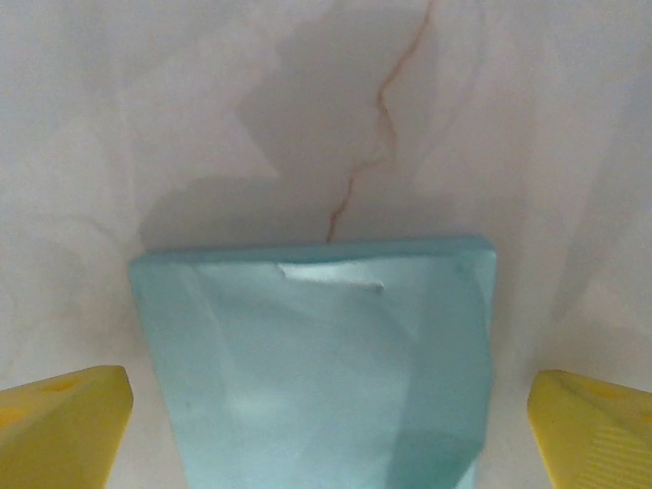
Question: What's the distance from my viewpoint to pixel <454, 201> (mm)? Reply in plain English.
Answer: Measured from the camera, pixel <454, 201> is 80 millimetres away.

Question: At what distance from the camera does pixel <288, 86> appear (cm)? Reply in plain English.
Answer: Looking through the camera, pixel <288, 86> is about 7.4 centimetres away.

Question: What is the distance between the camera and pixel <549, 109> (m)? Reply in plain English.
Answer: From where the picture was taken, pixel <549, 109> is about 0.073 metres away.

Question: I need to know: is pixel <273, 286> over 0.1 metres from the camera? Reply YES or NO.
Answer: NO

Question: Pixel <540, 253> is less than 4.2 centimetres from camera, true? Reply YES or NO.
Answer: NO

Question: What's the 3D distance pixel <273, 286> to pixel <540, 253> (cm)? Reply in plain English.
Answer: The straight-line distance between pixel <273, 286> and pixel <540, 253> is 5.6 centimetres.

